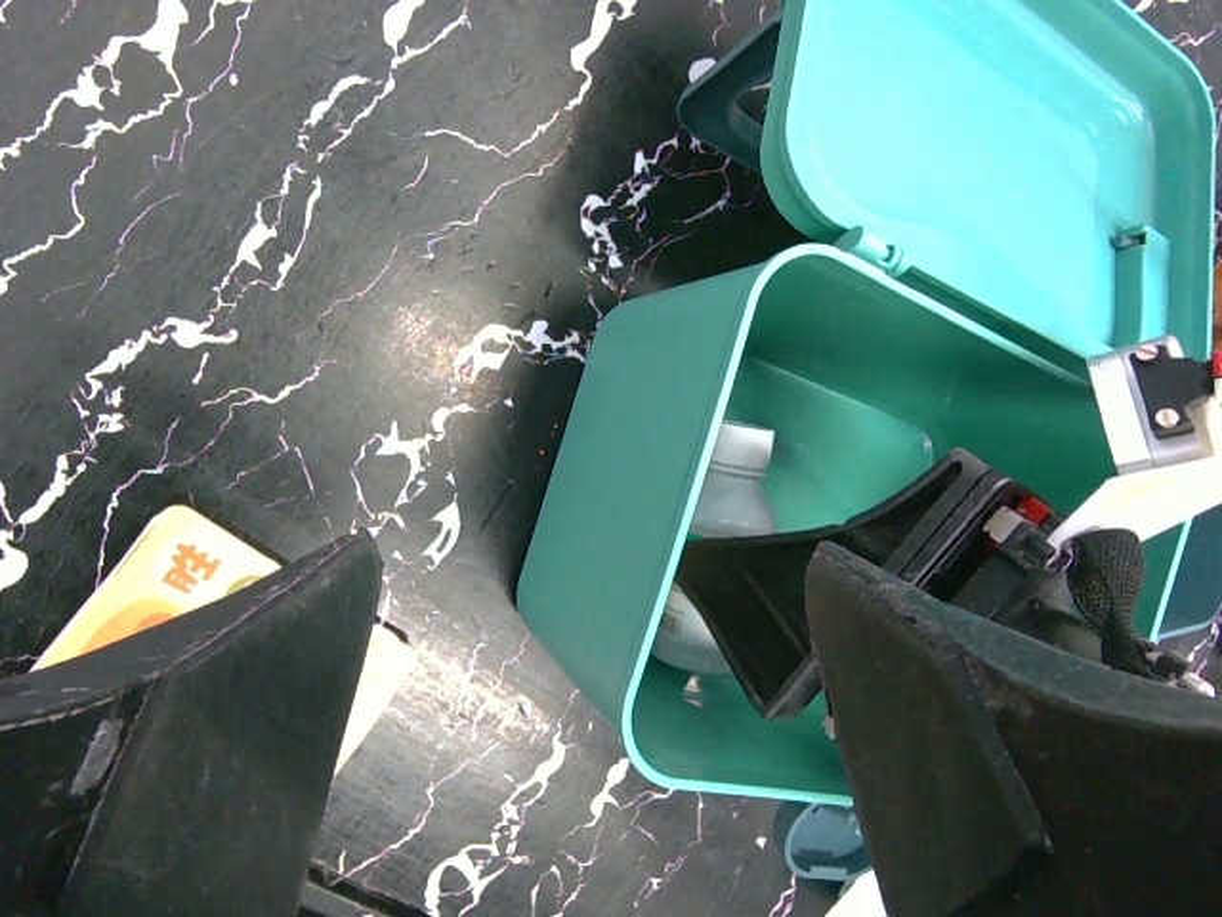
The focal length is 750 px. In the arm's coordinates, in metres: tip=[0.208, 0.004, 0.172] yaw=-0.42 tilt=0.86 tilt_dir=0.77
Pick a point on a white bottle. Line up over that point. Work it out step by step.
White bottle: at (732, 507)
Spot straight below the gripper: (434, 475)
Offset right in the image: about 0.108 m
Offset up in the image: about -0.012 m
Image right, in the arm's axes = (cos(yaw), sin(yaw)) = (cos(-0.42), sin(-0.42)) = (0.913, -0.408)
Image up, in the arm's axes = (-sin(yaw), cos(yaw)) = (0.408, 0.913)
Move = offset right * image right + offset up * image up = 0.108 * (0.913, -0.408) + (-0.012) * (0.408, 0.913) = (0.094, -0.055) m
Goal = tip + move = (0.208, 0.004) + (0.094, -0.055) = (0.302, -0.051) m
Distance to move = sqrt(0.094^2 + (-0.055)^2) = 0.109 m
Lined up to begin with (within 0.02 m)? 0.109 >= 0.02, so no
